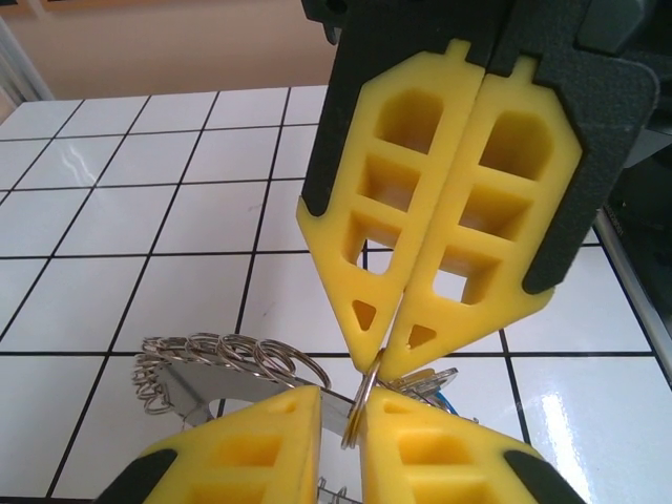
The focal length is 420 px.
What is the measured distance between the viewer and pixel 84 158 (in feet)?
1.627

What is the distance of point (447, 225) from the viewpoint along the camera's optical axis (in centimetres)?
7.8

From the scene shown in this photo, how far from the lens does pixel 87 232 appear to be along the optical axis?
1.353 ft

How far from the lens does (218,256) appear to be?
37.7 cm

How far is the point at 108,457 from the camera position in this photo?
272 mm

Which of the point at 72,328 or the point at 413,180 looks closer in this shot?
the point at 413,180

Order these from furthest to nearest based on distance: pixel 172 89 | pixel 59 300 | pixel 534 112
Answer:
pixel 172 89
pixel 59 300
pixel 534 112

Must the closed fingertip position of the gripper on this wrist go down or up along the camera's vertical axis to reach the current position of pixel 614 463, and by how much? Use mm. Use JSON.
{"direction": "down", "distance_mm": 90}

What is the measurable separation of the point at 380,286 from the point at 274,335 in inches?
9.78

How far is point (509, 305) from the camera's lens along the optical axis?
79mm

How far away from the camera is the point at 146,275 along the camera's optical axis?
369mm

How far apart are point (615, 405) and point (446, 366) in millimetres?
107

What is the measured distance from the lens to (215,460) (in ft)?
0.214

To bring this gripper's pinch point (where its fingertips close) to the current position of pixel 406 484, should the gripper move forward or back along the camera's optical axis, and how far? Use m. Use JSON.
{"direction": "back", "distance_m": 0.036}

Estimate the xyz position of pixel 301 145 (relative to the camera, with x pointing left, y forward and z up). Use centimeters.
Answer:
(3.7, 47.4, 12.4)

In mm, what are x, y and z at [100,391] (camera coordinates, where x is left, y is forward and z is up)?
(171, 302, -100)

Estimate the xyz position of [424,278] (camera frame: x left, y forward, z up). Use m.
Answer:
(-0.018, 0.082, -0.005)

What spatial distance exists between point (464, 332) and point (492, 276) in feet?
0.040

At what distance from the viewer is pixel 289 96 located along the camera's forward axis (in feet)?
1.797

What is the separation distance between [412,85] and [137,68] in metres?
0.666

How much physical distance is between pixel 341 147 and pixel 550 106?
3.7 centimetres

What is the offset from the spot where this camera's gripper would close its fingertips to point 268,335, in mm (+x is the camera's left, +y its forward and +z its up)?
(52, 226, -28)

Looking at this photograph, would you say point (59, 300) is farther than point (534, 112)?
Yes

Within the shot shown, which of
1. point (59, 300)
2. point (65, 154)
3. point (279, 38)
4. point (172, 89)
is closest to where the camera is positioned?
point (59, 300)

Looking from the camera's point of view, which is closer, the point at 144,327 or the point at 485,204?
the point at 485,204

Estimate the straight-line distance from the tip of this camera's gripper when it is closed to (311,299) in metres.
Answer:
0.245

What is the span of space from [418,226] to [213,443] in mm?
52
